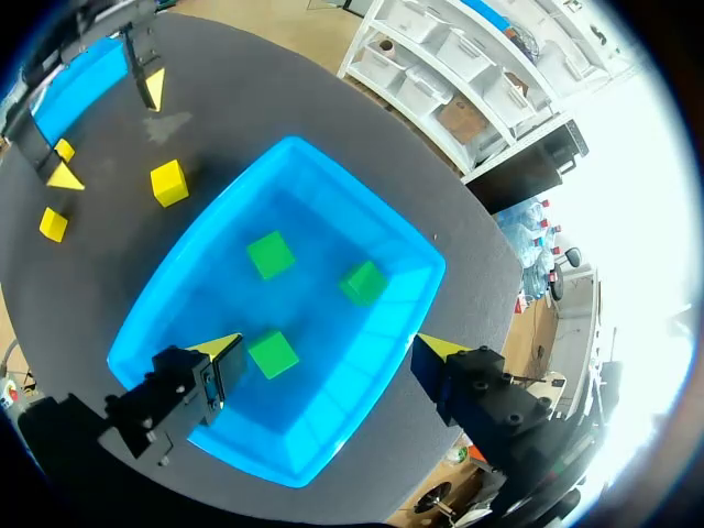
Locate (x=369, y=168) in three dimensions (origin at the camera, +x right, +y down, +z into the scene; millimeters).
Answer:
(36, -105, 262)

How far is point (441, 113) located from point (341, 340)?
156.5 cm

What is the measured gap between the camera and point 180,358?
61 millimetres

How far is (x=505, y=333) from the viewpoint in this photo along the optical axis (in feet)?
0.94

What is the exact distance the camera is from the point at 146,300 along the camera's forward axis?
0.10 metres

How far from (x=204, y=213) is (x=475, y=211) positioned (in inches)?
13.87

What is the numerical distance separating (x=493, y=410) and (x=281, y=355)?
0.481 ft

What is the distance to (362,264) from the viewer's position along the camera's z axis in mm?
199

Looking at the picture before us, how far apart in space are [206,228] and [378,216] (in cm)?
12.6

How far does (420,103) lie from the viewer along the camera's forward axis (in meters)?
1.13

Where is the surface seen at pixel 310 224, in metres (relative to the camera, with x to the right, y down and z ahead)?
(-0.027, -0.031, 0.219)

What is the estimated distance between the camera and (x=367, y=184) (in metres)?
0.26

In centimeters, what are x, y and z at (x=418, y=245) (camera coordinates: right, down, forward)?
(6.4, -0.9, 18.0)

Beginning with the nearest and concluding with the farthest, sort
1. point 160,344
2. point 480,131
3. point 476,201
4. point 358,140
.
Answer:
point 160,344
point 358,140
point 476,201
point 480,131

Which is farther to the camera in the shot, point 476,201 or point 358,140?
point 476,201

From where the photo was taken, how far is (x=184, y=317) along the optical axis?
16.6cm

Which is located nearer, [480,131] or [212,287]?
[212,287]

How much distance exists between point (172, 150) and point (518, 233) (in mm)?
1533

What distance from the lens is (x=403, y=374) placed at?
224mm

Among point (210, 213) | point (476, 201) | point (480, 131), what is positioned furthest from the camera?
point (480, 131)

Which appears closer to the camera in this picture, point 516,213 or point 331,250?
point 331,250

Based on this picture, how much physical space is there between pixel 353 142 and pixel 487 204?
5.204ft

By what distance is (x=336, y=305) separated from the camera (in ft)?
0.69
